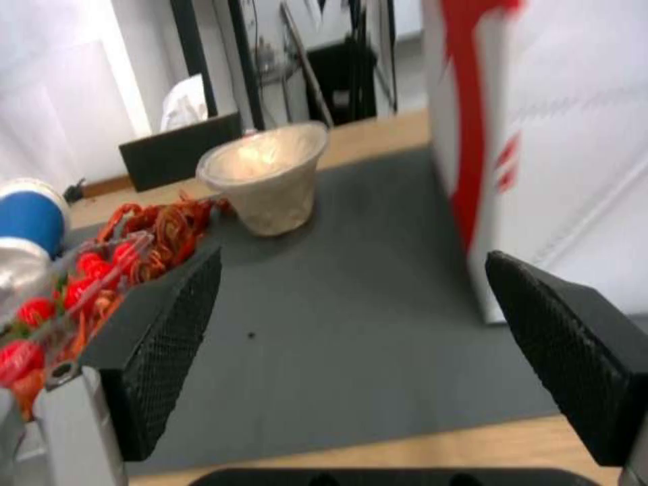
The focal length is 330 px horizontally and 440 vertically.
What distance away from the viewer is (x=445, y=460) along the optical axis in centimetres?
15.4

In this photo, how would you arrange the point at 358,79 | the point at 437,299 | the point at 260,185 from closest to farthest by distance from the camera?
the point at 437,299 → the point at 260,185 → the point at 358,79

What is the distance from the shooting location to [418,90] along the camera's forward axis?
8.438 ft

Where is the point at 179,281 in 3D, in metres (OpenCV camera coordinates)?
(-0.042, 0.009, 0.094)

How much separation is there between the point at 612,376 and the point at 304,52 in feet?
8.620

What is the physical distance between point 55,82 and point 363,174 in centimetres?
70.9

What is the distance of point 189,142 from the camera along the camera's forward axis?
670 millimetres

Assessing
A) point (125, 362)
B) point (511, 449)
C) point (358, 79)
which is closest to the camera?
point (125, 362)

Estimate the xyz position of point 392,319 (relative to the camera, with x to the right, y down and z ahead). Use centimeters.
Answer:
(4.7, 4.1, 23.3)

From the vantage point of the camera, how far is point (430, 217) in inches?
13.06

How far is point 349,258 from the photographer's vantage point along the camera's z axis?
30.8 centimetres

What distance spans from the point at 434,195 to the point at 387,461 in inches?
10.07

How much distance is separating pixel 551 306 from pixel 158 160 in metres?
0.733

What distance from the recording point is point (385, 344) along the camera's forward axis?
21.7 centimetres

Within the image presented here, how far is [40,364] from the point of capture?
0.249m

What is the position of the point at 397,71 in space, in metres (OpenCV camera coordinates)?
(0.549, -0.990, 2.532)

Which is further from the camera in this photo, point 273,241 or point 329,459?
point 273,241

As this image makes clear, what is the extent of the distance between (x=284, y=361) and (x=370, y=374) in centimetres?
6.2

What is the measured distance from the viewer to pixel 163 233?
392mm

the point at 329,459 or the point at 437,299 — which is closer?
the point at 329,459

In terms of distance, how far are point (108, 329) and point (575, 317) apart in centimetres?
11.8

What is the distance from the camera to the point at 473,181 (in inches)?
8.30

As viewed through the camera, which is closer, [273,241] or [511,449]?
[511,449]
